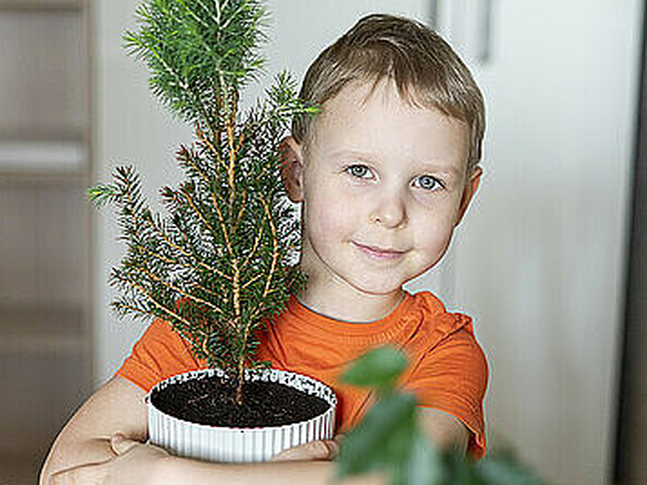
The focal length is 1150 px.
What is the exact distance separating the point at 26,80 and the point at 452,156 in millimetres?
1881

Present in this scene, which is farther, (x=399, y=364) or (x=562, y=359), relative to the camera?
(x=562, y=359)

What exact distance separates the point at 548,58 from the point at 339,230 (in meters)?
1.21

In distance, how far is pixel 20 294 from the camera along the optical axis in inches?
108

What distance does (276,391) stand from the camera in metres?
0.82

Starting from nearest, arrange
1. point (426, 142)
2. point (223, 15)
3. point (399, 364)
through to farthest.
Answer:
point (399, 364) < point (223, 15) < point (426, 142)

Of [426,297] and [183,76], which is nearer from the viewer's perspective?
[183,76]

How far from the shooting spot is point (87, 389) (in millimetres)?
2669

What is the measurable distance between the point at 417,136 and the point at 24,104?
1.89 metres

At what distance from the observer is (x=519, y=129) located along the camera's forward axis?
6.84 feet

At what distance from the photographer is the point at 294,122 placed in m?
1.05

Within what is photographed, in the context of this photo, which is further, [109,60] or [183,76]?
[109,60]

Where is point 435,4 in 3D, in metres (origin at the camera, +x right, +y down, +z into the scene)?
(0.20, -0.42, 2.05)

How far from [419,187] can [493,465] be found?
2.05 feet

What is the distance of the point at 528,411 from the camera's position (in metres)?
2.20

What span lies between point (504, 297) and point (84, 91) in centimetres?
110

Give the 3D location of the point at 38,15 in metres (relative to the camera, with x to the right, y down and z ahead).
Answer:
(-0.66, -0.53, 2.62)

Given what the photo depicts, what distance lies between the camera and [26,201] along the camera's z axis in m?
2.73

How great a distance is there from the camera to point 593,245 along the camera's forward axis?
83.9 inches

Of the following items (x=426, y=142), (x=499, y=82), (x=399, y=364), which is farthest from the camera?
(x=499, y=82)

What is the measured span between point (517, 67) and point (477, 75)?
74 millimetres

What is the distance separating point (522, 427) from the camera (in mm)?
2204

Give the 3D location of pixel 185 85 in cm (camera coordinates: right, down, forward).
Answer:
(-9, -10, 72)
